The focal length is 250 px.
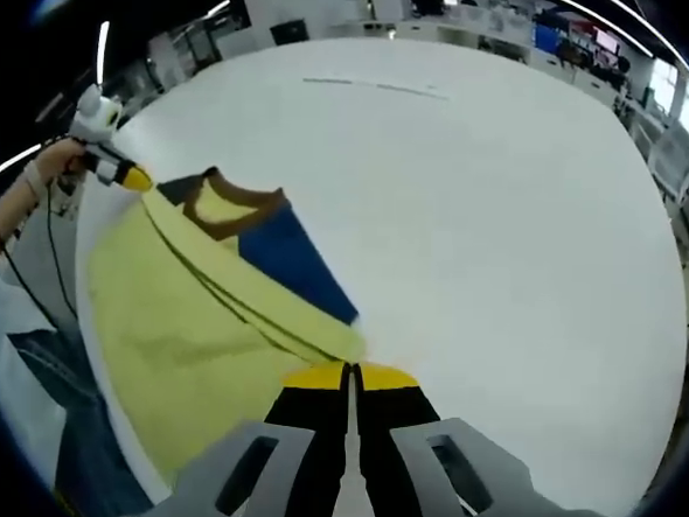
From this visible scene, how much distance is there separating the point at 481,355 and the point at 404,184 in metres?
0.138

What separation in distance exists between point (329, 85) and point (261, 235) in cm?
33.6

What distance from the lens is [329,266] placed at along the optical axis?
6.24 inches

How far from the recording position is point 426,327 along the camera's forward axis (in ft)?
0.417

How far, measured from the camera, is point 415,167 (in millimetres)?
199

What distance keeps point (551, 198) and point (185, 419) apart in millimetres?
330

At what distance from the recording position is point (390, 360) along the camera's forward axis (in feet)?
0.398

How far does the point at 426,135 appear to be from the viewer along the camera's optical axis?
0.740 ft

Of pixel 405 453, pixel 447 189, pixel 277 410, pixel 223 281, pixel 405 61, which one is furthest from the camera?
pixel 405 61

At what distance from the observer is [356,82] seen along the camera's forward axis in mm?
347

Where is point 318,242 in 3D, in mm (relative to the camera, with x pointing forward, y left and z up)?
(171, 18, 11)

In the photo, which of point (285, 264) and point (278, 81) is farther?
point (278, 81)

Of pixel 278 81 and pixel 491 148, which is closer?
pixel 491 148

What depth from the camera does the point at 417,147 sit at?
0.707 feet

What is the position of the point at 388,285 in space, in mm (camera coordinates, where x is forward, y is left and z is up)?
(145, -26, -16)

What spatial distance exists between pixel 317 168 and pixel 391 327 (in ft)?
0.518

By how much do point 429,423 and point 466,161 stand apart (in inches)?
8.40

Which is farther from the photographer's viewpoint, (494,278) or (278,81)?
(278,81)

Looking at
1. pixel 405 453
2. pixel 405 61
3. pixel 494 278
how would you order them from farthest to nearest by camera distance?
pixel 405 61 > pixel 494 278 > pixel 405 453

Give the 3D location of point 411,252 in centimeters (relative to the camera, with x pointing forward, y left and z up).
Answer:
(15.5, -4.3, 0.4)

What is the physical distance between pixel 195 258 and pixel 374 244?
0.455 feet

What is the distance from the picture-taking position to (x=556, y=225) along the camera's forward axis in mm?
144

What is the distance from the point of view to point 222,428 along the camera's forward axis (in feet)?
0.346
